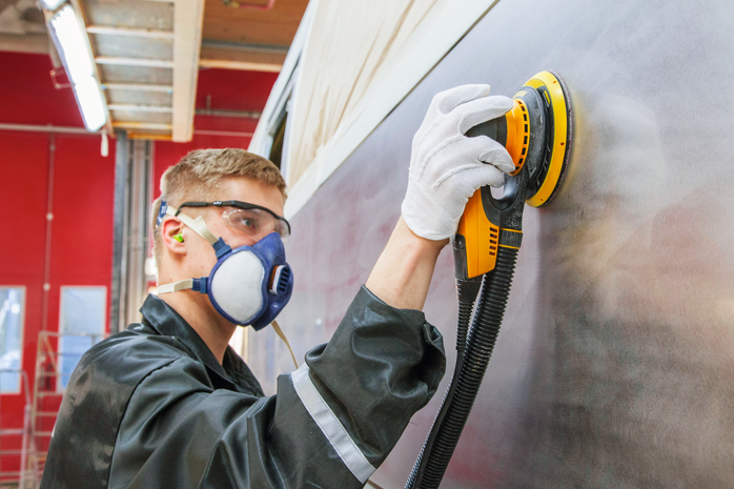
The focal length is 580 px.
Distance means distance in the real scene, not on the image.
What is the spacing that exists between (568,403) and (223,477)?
45cm

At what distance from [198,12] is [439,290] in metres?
3.58

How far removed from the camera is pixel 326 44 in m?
2.04

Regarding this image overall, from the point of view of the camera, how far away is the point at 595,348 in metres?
0.65

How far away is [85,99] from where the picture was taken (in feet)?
16.9

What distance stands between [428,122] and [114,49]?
4.45m

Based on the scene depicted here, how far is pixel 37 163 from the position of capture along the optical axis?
7753 millimetres

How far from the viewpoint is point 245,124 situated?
8.33 metres

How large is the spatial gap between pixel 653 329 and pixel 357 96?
49.1 inches

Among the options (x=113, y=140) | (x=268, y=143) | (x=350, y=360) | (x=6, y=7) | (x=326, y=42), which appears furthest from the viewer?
(x=113, y=140)

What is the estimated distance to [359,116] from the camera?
5.36 feet

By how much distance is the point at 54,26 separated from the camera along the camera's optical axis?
3893mm

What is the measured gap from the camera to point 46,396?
24.2 ft

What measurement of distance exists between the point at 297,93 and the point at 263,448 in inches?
84.0

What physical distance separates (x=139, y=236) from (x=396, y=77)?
6517 mm

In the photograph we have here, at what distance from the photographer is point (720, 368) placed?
1.62 feet

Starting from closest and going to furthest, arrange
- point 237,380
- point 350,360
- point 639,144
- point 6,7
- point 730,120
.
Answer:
1. point 730,120
2. point 639,144
3. point 350,360
4. point 237,380
5. point 6,7

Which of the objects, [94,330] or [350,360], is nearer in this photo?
[350,360]

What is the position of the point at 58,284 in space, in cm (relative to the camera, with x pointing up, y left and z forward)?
(-52, 401, 765)

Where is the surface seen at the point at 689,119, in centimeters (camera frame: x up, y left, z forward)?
(12, -31, 54)

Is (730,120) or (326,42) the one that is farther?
(326,42)

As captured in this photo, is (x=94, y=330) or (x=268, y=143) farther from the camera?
(x=94, y=330)

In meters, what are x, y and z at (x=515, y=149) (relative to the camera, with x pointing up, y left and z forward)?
(0.13, -0.20, 0.76)
